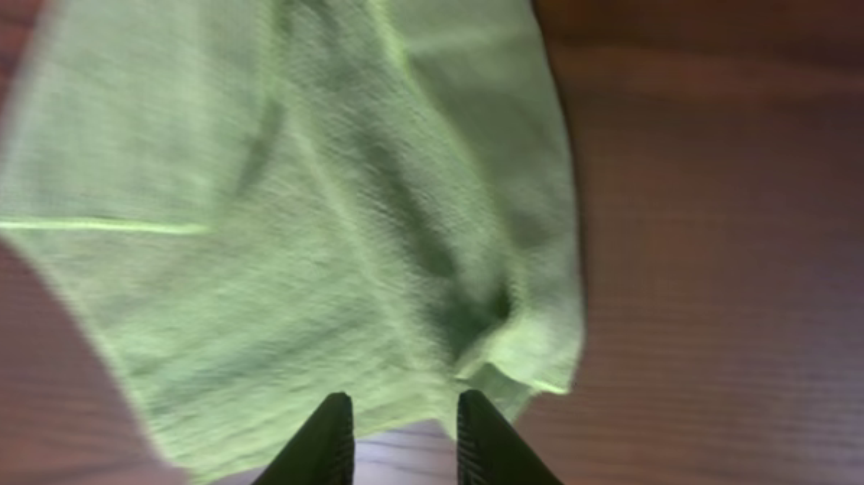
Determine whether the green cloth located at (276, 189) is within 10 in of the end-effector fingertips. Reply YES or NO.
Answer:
YES
